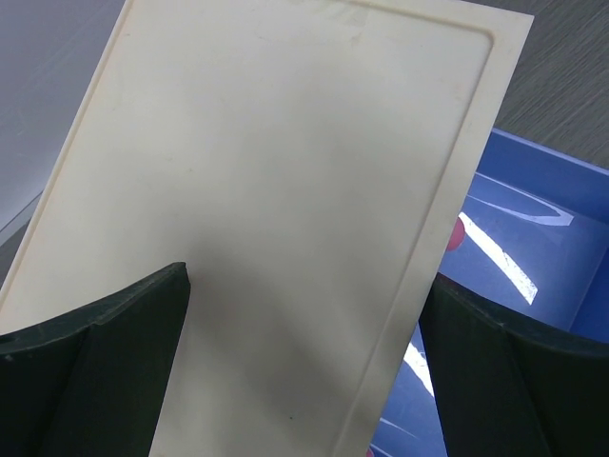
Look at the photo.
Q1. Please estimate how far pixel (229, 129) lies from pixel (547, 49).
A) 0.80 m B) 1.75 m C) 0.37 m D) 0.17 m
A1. C

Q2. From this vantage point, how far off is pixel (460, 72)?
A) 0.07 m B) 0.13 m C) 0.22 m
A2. B

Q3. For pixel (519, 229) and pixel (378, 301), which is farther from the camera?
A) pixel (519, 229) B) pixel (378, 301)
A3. A

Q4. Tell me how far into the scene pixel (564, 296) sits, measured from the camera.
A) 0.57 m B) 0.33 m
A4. B

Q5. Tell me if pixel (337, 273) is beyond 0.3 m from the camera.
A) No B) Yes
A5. A

